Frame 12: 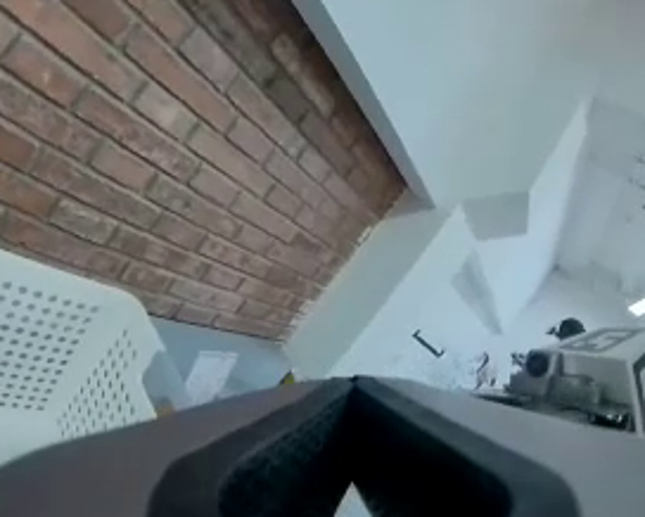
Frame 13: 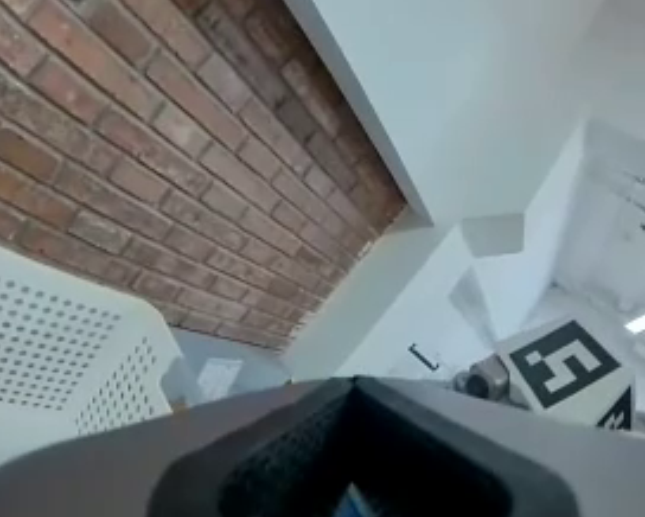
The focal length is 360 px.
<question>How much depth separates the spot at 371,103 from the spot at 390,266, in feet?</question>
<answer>1.8 feet</answer>
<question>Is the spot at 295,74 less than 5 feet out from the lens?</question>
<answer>yes</answer>
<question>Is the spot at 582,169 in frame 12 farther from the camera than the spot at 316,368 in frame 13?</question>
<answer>yes</answer>
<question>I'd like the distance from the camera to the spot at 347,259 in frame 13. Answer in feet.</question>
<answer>3.9 feet</answer>
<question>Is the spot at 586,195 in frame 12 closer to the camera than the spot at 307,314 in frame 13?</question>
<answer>no</answer>
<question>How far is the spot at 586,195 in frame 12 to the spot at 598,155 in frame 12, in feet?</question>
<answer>2.6 feet</answer>
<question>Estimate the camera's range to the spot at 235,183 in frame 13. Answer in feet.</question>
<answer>2.4 feet</answer>
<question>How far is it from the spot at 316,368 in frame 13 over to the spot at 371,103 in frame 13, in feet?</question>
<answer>2.8 feet</answer>
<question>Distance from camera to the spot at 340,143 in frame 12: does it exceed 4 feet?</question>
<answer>no</answer>
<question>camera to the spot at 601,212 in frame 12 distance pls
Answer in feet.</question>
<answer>10.7 feet</answer>
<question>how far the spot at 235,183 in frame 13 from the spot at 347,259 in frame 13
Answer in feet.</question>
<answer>1.8 feet</answer>
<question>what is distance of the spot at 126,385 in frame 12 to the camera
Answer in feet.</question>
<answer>1.1 feet</answer>
